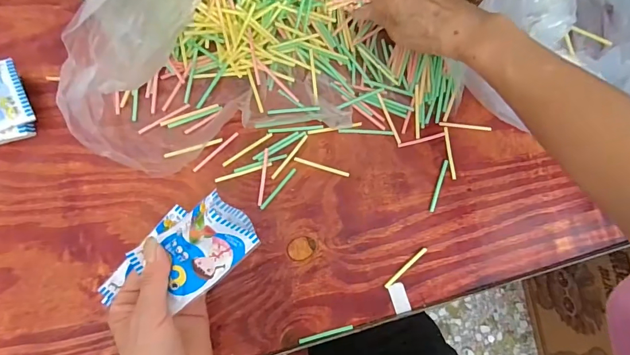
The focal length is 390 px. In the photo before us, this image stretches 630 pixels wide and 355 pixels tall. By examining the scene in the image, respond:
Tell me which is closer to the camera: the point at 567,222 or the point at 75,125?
the point at 75,125

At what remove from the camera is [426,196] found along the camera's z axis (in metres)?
0.440

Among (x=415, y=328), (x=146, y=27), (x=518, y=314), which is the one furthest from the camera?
(x=518, y=314)

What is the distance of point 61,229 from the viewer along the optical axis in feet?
1.292

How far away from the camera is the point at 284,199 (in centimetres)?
42.2

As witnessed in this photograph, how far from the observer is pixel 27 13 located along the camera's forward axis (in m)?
0.415

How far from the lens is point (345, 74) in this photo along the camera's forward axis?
45.0 cm

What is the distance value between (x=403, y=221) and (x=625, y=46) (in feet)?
0.996

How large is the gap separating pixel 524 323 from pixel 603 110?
939 mm

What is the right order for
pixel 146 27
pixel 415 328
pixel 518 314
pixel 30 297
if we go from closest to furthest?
pixel 146 27, pixel 30 297, pixel 415 328, pixel 518 314

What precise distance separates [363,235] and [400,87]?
0.573 ft

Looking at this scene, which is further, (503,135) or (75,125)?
(503,135)

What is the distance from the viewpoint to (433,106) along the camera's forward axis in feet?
1.490

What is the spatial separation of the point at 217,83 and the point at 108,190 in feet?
0.527

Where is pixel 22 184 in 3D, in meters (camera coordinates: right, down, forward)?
(-0.294, 0.007, 0.394)

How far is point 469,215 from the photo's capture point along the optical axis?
44.3cm

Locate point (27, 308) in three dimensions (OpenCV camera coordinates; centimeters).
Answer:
(-27.7, 12.6, 37.8)

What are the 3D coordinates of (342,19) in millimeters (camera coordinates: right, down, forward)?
(32, -181, 450)

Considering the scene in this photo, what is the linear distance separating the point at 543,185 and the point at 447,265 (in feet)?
0.494

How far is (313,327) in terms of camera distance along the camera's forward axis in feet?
1.333

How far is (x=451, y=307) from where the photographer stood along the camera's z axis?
103.9 centimetres

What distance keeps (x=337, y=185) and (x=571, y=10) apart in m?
0.324

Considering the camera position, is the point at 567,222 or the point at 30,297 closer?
the point at 30,297
